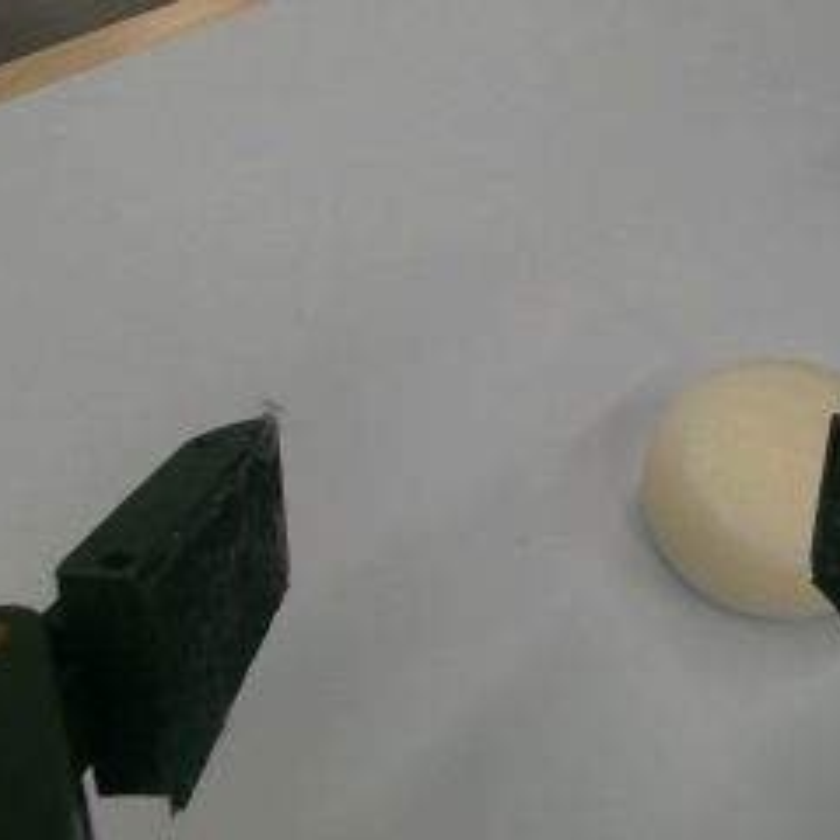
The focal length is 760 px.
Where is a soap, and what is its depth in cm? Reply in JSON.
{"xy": [733, 470], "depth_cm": 18.6}
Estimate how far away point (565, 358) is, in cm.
25.0
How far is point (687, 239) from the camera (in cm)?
28.3
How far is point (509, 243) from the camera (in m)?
0.282
